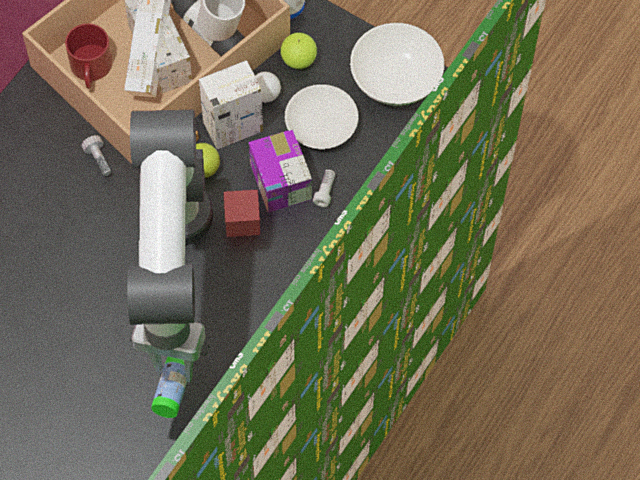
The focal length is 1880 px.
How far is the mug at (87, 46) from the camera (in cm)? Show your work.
Real span: about 10.7 cm
Endpoints: (83, 24), (95, 80)
Span in the image = sqrt((95 - 83)^2 + (80 - 24)^2) = 57 px
Depth = focal length * real span / span in the image = 1880 * 10.7 / 57 = 352.9 cm
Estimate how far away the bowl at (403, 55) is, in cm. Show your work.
Real span: about 16.4 cm
Endpoints: (366, 93), (426, 33)
Span in the image = sqrt((426 - 366)^2 + (93 - 33)^2) = 85 px
Depth = focal length * real span / span in the image = 1880 * 16.4 / 85 = 362.7 cm
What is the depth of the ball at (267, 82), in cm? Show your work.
Real span: about 5.2 cm
Endpoints: (265, 72), (273, 99)
Span in the image = sqrt((273 - 265)^2 + (99 - 72)^2) = 28 px
Depth = focal length * real span / span in the image = 1880 * 5.2 / 28 = 349.1 cm
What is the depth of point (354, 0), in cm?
468.8
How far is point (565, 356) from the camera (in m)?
4.276
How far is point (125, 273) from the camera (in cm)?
340.9
